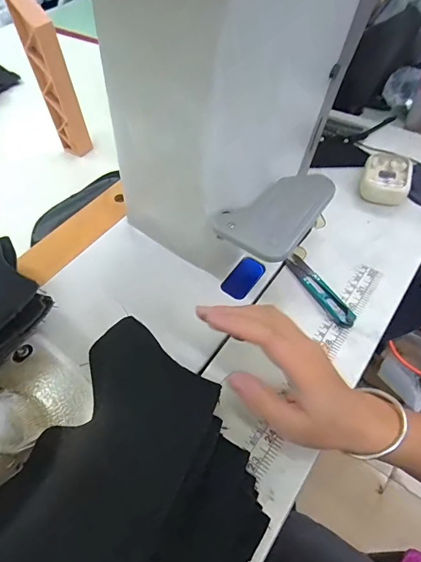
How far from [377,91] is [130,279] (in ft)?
1.796

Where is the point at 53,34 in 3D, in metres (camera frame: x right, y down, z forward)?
(-0.182, -0.286, 0.441)

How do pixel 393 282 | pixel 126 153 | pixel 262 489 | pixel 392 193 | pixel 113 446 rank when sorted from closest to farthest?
pixel 113 446 < pixel 262 489 < pixel 126 153 < pixel 393 282 < pixel 392 193

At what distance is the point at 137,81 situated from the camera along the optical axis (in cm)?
26.9

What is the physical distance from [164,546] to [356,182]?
416 millimetres

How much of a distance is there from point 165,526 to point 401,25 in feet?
2.431

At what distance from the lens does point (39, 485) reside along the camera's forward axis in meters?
0.236

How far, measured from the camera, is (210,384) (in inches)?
10.67

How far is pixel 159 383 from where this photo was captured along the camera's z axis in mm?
273

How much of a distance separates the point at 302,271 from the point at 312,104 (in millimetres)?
160

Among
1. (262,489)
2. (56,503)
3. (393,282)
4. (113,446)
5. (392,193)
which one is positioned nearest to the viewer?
(56,503)

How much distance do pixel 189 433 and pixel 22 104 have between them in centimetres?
71.2

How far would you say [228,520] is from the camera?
24.5cm

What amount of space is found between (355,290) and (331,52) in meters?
0.216

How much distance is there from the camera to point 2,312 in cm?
28.8

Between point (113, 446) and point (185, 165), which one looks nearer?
point (113, 446)

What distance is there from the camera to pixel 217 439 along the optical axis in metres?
0.259

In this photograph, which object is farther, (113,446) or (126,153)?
(126,153)

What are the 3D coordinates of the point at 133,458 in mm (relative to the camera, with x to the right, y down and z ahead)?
(-52, 121, 254)

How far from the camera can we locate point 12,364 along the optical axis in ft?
1.063

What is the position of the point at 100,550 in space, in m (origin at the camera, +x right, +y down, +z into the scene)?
(-0.066, 0.161, 0.222)

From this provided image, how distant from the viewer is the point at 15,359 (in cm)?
32.6

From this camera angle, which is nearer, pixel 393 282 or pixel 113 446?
pixel 113 446
